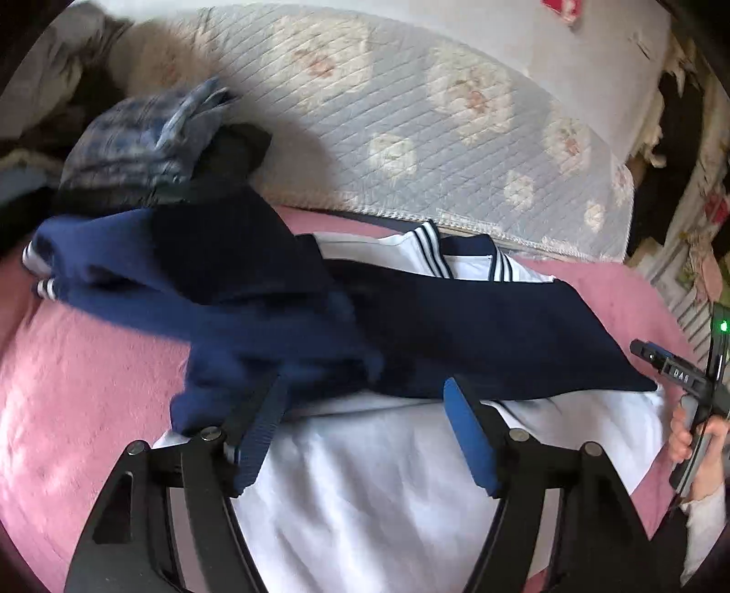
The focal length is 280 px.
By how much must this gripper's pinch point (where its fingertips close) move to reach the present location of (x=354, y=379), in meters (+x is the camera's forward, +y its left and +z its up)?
(0.041, 0.005, -0.011)

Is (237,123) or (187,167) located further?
(237,123)

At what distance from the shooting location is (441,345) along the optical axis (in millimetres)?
236

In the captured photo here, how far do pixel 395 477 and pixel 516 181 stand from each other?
0.566 m

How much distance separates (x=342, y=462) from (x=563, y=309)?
348 millimetres

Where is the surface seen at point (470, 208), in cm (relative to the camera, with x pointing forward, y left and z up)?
(46.5, -19.7, 17.9)

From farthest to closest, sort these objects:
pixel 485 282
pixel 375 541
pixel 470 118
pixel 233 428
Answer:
1. pixel 470 118
2. pixel 485 282
3. pixel 375 541
4. pixel 233 428

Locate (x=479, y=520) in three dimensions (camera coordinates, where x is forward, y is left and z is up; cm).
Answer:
(12.7, -7.4, -13.6)

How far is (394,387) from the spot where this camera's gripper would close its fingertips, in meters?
0.057

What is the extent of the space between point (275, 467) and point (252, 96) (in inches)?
20.18

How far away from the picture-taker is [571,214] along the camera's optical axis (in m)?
0.511

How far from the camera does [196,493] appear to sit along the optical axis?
0.158 feet

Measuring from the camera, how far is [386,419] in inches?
6.68

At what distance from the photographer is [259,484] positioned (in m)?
0.116

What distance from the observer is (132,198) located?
7.84 inches

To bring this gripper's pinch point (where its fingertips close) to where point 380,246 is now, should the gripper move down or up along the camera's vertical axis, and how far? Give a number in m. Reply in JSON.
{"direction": "up", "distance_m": 0.108}

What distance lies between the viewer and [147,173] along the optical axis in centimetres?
20.3

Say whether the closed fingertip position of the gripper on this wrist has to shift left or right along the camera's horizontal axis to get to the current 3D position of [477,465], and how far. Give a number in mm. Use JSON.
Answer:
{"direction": "right", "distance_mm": 37}

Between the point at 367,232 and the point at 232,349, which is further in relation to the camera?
the point at 367,232

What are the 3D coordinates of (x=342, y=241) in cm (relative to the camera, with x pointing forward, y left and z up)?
(31.8, 2.3, 7.5)

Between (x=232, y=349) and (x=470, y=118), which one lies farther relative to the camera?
(x=470, y=118)

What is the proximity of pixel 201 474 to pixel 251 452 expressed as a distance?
0.81 inches

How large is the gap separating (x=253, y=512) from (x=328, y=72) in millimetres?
549

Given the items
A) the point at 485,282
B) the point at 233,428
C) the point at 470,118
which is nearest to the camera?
the point at 233,428

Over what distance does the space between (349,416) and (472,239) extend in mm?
352

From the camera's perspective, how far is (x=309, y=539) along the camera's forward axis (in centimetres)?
10.1

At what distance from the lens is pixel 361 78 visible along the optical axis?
1.167 feet
